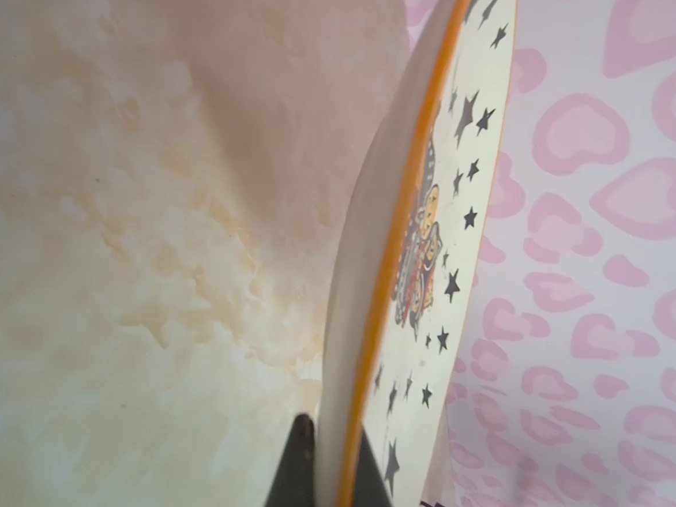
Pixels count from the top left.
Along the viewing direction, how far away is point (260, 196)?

21.3 centimetres

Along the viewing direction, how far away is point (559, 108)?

33.1 centimetres

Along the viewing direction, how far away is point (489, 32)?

13.4 centimetres

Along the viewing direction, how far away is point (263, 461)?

25.6 centimetres

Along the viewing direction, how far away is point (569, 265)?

41.0 centimetres

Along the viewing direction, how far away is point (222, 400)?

21.7 centimetres

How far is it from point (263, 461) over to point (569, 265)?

34.3 centimetres

